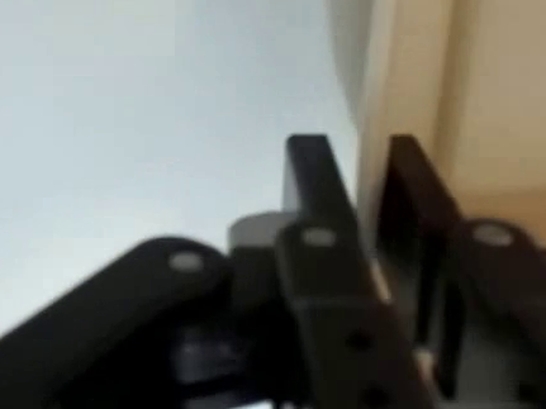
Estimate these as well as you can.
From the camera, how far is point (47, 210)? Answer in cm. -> 19.1 centimetres.
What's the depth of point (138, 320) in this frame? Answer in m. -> 0.109 metres.
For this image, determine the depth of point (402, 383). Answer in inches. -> 3.7 inches.
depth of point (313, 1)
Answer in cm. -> 18.1 centimetres.
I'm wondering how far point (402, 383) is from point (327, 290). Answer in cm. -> 2.4 centimetres.
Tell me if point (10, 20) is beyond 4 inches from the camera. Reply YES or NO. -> YES.
